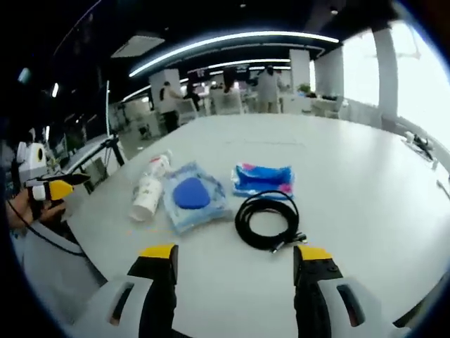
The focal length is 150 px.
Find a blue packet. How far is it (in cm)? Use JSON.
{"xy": [250, 179], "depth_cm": 32.2}
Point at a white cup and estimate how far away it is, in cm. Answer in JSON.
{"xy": [144, 207], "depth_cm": 24.1}
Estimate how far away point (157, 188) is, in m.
0.295
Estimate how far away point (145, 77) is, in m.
3.646
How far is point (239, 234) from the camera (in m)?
0.224
